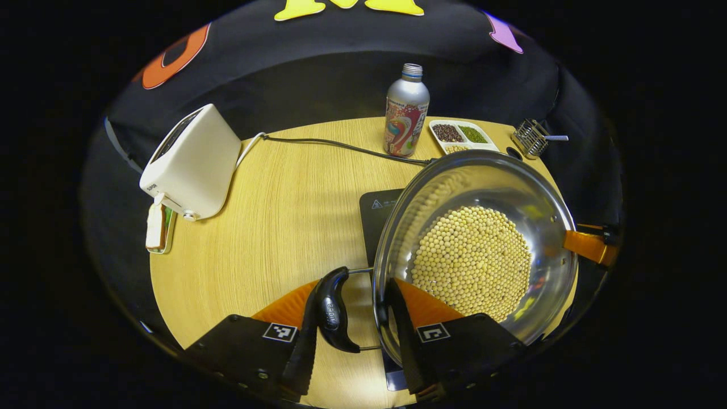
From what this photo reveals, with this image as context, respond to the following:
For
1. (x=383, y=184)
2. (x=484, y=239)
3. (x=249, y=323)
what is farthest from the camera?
(x=383, y=184)

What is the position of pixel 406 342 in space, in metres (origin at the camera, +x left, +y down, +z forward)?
(-0.022, 0.077, 0.066)

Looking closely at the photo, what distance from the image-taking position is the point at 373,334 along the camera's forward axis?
6.16 inches

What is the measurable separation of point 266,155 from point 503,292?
42.4 cm

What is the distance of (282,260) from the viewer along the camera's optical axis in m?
0.19

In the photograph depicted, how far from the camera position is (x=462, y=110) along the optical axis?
0.37 m

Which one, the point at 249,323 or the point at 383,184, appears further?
the point at 383,184

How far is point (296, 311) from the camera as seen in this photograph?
0.295 feet

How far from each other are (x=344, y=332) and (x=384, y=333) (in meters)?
0.03

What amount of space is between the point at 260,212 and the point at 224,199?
0.08 metres

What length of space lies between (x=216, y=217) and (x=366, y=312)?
0.875 feet

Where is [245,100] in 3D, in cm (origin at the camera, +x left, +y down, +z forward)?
(27.2, -28.4, 28.4)

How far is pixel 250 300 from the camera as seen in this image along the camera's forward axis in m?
0.16

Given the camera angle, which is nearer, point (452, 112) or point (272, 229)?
point (272, 229)

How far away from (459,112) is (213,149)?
55.5 cm

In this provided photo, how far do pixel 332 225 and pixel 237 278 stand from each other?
0.15 meters

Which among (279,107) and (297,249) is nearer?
(297,249)

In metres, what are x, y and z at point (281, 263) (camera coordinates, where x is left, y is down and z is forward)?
(0.095, 0.073, 0.189)

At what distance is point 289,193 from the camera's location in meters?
0.23

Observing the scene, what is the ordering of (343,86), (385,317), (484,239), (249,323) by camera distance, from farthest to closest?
(343,86), (484,239), (385,317), (249,323)

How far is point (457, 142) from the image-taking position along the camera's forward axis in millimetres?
269

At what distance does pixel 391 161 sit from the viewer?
25.9 centimetres

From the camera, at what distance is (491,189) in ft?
0.59
